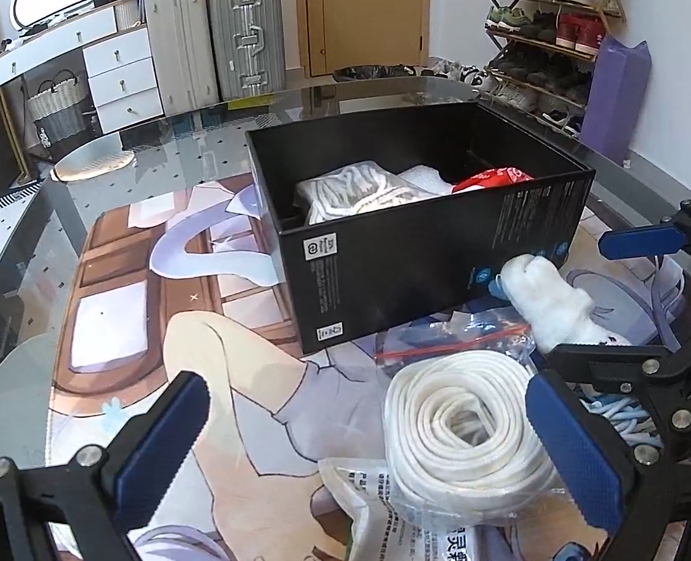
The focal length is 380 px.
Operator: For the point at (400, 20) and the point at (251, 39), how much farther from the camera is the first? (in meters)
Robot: 0.61
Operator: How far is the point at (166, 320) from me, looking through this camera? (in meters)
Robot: 0.20
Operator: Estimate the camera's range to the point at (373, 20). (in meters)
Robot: 2.05
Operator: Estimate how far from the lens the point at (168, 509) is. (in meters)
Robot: 0.13
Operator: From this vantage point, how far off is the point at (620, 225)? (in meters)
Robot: 0.26
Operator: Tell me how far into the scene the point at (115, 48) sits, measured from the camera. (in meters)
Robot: 1.28
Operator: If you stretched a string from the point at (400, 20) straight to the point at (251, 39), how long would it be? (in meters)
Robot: 1.19
